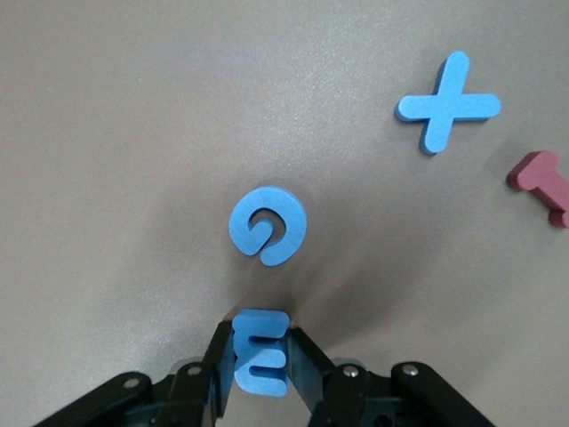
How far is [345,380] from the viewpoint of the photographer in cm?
10.6

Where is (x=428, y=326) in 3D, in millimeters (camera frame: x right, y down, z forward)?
(61, 48, 148)

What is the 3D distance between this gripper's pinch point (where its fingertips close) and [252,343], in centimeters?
2.0

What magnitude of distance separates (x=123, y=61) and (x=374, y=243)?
0.131 meters

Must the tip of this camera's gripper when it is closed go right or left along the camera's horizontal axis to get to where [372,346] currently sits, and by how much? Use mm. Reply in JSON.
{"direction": "right", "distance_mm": 49}

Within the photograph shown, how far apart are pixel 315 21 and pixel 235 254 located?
101 mm

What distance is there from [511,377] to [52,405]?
214 millimetres

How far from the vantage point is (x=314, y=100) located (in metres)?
0.140

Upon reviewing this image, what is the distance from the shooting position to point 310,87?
13.9 centimetres

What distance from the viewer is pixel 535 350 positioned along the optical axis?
0.147 metres

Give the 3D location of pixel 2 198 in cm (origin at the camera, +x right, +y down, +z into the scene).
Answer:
(-12.9, -0.7, 15.4)

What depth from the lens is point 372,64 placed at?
0.449ft

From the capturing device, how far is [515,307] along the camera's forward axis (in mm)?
145

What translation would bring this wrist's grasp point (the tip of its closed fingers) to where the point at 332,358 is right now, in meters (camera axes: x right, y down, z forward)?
(0.031, 0.004, -0.010)

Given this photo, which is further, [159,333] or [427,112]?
[159,333]

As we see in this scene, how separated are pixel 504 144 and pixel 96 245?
179mm

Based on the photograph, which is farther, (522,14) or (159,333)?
(159,333)

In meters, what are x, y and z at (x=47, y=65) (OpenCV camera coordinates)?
(-0.102, -0.064, 0.145)

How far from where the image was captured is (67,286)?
158mm

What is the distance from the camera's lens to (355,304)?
15.0 cm

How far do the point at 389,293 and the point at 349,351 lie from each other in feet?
0.105

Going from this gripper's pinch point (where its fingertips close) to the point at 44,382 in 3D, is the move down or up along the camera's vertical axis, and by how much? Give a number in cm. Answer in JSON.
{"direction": "down", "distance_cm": 2.1}

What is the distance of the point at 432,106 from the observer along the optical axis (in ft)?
0.431

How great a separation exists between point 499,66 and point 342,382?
131 millimetres
